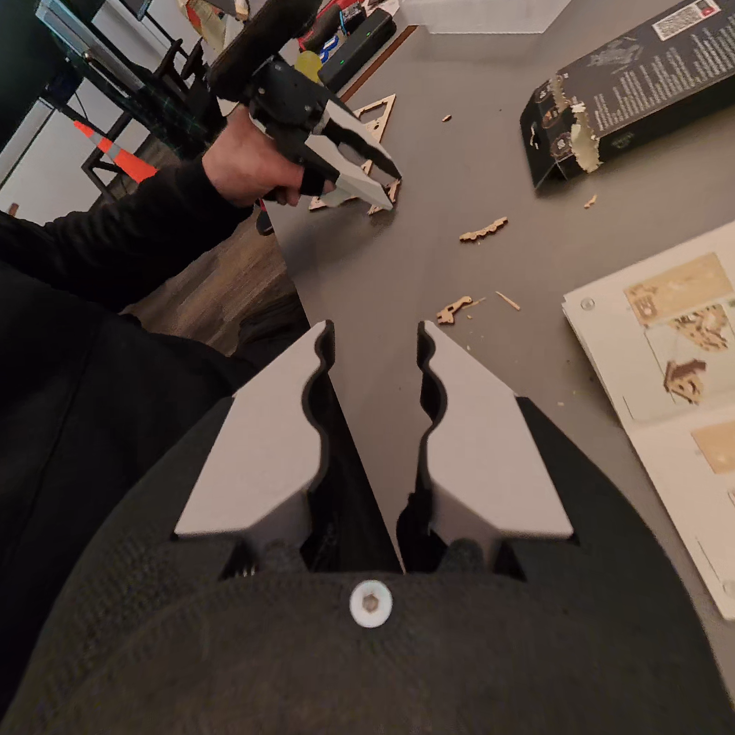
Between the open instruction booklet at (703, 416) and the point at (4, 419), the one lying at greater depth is the point at (4, 419).
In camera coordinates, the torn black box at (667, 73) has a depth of 23 cm.
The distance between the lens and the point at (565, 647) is 5 cm.
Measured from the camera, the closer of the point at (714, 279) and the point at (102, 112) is the point at (714, 279).
